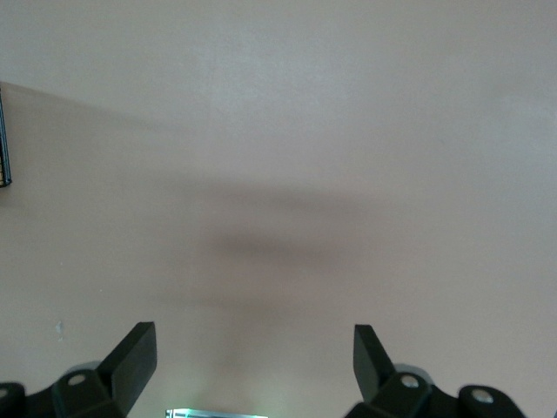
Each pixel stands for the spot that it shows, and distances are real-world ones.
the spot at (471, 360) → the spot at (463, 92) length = 49.3 centimetres
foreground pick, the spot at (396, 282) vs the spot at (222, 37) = the spot at (222, 37)
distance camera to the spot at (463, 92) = 51.6 centimetres
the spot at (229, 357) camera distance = 62.0 centimetres
